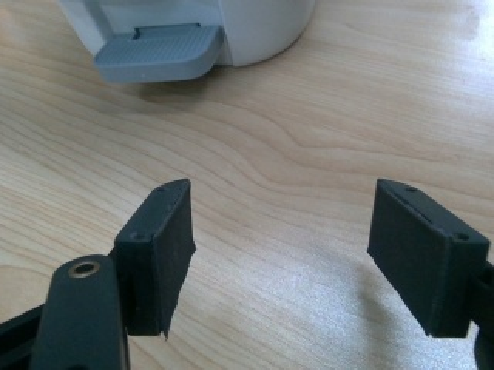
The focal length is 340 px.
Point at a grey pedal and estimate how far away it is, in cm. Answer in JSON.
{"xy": [165, 53], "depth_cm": 17.4}
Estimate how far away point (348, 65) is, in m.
0.196
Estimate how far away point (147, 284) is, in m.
0.069
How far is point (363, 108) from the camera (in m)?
0.173
